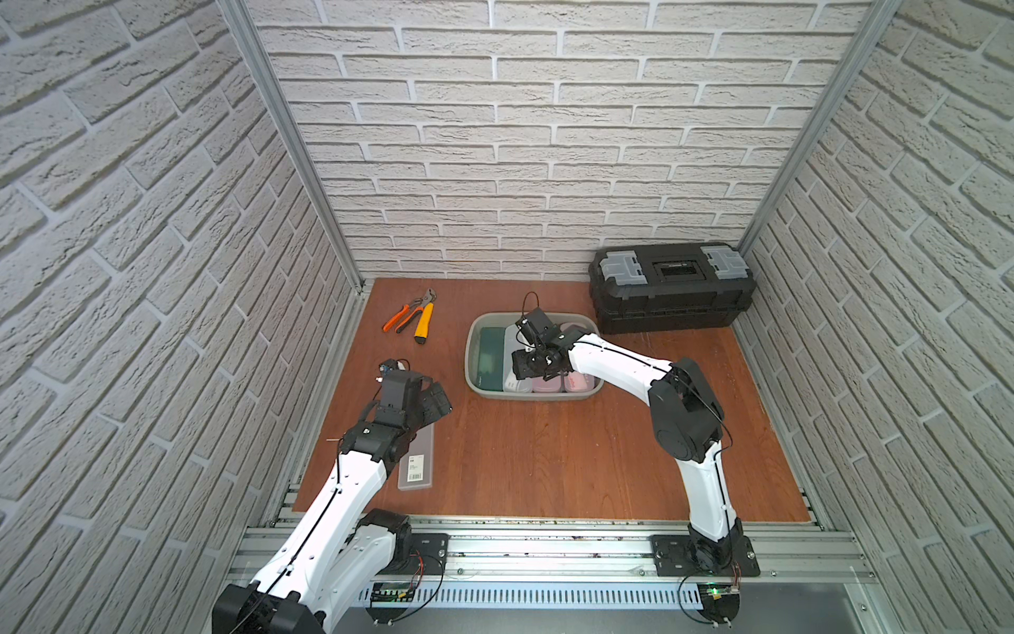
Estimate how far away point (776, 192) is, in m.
0.981
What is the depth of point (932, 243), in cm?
62.3
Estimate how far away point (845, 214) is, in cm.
79.9
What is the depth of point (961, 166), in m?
0.579
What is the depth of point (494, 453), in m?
0.894
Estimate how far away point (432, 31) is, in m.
0.742
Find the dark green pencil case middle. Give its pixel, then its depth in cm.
(491, 369), 100.2 cm
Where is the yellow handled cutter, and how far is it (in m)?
(421, 335), 1.090 m
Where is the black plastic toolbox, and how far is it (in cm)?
(669, 288), 99.9 cm
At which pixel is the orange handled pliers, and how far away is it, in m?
(401, 319), 1.126 m
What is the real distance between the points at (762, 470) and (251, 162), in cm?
128.3
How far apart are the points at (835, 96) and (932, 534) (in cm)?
84.4
